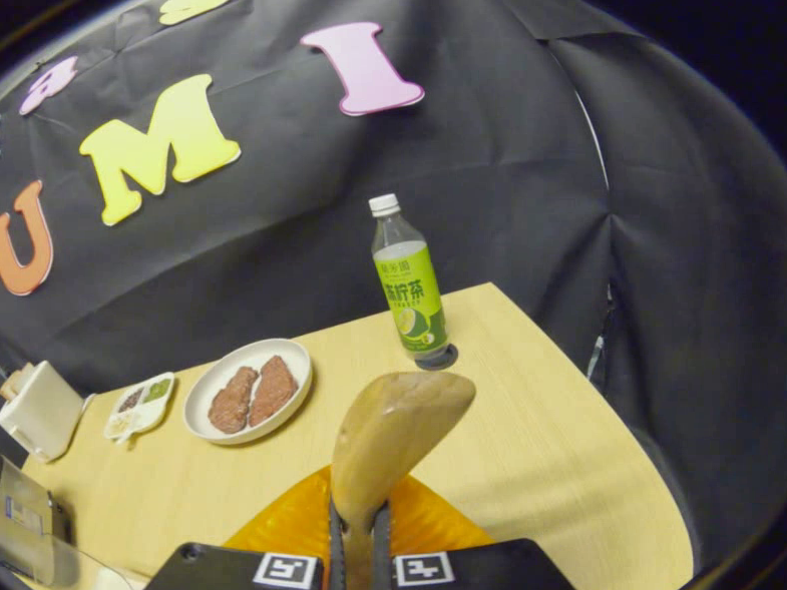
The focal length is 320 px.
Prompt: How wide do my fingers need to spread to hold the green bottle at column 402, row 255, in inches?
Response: Approx. 2.2 in

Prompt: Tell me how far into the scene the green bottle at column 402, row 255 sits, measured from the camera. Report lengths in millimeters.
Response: Approx. 309 mm

